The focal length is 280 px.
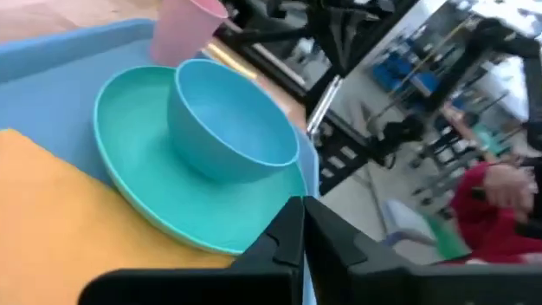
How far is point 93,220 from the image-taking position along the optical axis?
0.711ft

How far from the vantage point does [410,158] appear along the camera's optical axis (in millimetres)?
4685

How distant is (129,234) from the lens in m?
0.23

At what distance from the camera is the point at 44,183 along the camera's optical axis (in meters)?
0.21

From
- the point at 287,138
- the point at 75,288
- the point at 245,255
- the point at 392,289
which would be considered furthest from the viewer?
the point at 287,138

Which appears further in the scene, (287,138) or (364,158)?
(364,158)

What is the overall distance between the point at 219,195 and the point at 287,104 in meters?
0.39

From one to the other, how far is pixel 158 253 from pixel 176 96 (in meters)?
0.14

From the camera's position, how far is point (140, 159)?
27.4 centimetres

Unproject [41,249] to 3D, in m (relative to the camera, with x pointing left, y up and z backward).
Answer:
(0.152, -0.065, -0.184)

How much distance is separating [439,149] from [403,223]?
412.6 centimetres

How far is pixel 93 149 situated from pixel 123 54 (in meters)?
0.18

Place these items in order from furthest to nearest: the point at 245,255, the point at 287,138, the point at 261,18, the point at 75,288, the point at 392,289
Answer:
the point at 261,18 > the point at 287,138 > the point at 75,288 > the point at 245,255 > the point at 392,289

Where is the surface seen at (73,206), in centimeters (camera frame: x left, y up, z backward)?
(15.2, -4.2, -21.5)

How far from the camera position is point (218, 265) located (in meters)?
0.26

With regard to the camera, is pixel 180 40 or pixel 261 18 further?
pixel 261 18

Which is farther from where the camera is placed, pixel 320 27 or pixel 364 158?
pixel 364 158

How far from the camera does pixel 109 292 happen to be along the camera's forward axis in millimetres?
36

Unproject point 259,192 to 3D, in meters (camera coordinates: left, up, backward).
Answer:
(0.014, -0.050, -0.346)

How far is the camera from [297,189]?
1.179 ft

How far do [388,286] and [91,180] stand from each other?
0.26 meters

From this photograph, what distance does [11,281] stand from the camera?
0.17 m

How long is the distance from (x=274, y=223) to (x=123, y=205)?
20.5 cm
